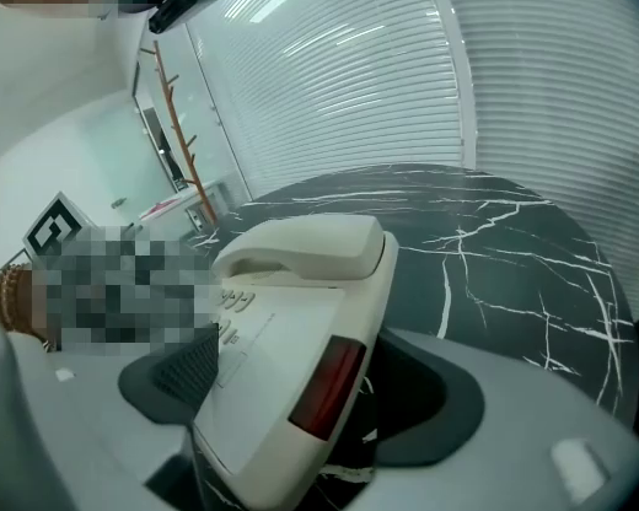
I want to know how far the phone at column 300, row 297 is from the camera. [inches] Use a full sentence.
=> The phone at column 300, row 297 appears at a camera distance of 3.9 inches.
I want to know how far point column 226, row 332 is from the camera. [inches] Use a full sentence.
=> Point column 226, row 332 appears at a camera distance of 3.8 inches.
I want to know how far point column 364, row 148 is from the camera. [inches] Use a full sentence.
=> Point column 364, row 148 appears at a camera distance of 23.0 inches.
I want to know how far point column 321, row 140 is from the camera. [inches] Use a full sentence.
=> Point column 321, row 140 appears at a camera distance of 25.5 inches.
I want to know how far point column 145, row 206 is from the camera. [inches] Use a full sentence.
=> Point column 145, row 206 appears at a camera distance of 91.2 inches.
